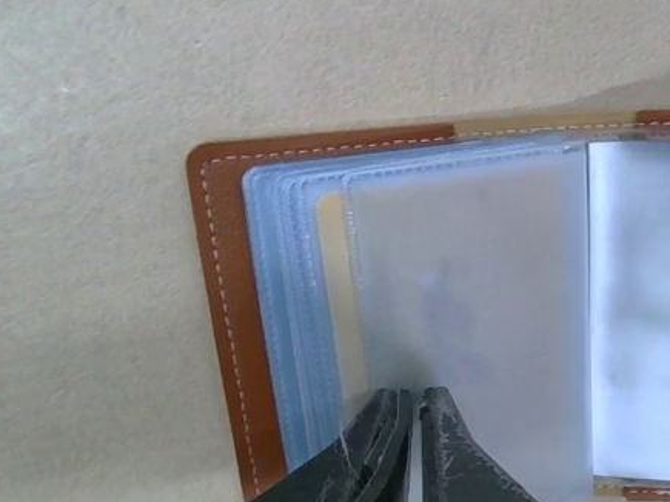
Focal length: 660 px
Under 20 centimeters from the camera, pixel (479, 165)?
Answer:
yes
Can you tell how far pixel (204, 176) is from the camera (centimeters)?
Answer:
14.7 centimeters
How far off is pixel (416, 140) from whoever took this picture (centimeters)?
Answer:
15.0 centimeters
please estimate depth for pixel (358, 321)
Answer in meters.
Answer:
0.145 meters
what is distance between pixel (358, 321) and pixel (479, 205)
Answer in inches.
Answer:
1.4 inches
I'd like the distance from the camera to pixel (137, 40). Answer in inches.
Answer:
5.6 inches
